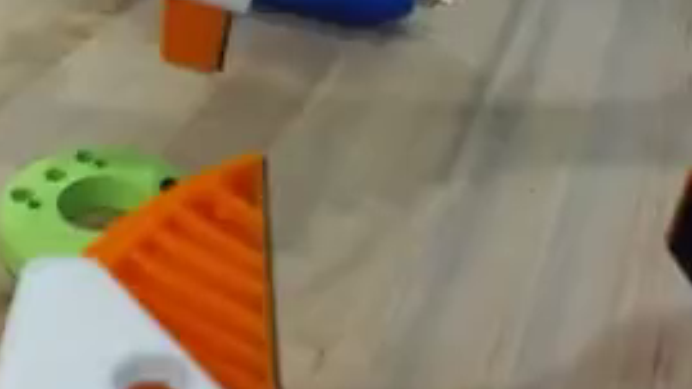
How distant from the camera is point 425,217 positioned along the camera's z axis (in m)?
0.45

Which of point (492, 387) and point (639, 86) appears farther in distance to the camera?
point (639, 86)

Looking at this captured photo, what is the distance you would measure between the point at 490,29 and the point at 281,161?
207 millimetres

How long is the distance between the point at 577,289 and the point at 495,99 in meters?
0.15

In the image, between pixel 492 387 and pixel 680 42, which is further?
pixel 680 42

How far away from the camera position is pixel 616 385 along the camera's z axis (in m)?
0.39

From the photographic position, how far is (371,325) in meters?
0.39

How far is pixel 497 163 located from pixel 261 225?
1.114 ft

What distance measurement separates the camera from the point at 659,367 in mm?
397

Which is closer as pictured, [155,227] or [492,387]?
[155,227]

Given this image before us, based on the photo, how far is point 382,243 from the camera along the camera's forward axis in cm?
43.0

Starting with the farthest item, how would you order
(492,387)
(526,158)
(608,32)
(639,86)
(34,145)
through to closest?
(608,32)
(639,86)
(526,158)
(34,145)
(492,387)

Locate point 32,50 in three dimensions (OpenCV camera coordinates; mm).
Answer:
(-179, -82, 517)

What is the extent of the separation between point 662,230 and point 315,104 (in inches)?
7.33

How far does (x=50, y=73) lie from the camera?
1.649 feet

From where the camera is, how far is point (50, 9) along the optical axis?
556 mm

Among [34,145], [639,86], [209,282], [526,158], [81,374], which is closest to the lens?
[81,374]

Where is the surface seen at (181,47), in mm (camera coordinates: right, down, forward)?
(-61, -54, 339)

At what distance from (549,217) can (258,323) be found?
1.091ft

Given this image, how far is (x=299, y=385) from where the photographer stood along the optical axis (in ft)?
1.18

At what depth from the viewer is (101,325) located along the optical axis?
0.450 ft

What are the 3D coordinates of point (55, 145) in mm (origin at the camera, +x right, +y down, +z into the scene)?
(-144, -24, 452)
